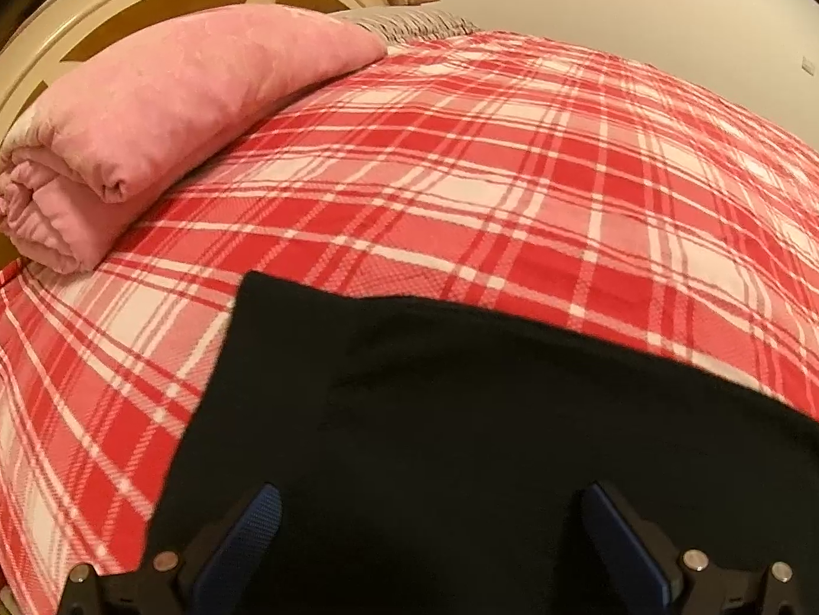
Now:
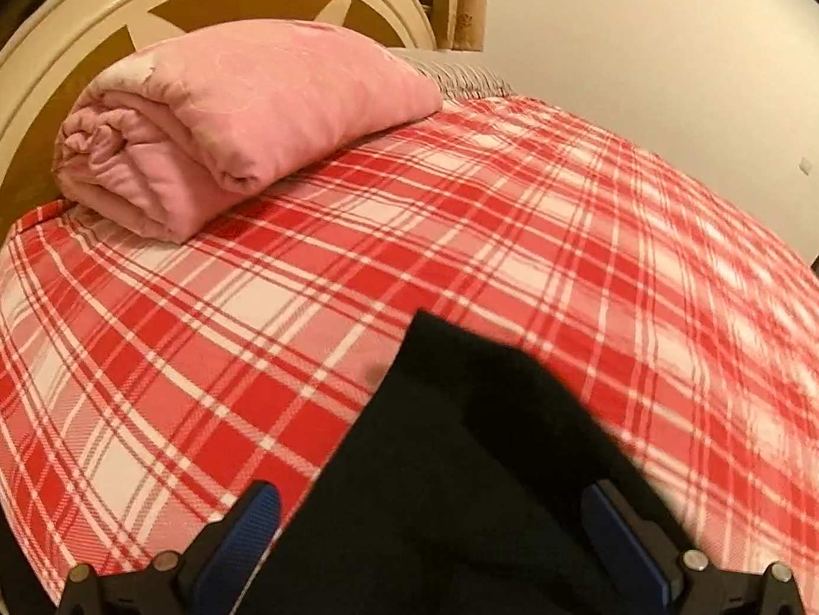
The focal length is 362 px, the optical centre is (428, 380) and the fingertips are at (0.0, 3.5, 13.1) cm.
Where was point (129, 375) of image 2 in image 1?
[44, 422]
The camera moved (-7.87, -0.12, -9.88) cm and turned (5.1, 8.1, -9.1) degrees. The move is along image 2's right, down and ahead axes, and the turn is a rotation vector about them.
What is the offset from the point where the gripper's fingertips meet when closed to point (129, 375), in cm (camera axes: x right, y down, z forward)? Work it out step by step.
Match in image 1: (44, 422)
Lens distortion: too large to triangulate
Estimated depth ≈ 20.5 cm
Right of the camera ≈ -22.8 cm
Down from the camera ≈ -0.4 cm
From the fingertips = (right, down, depth) − fingertips = (-22.8, -0.4, 20.5) − (0.0, 3.5, 13.1) = (-22.8, -3.9, 7.4) cm
Would closing now pinch that exact spot? no
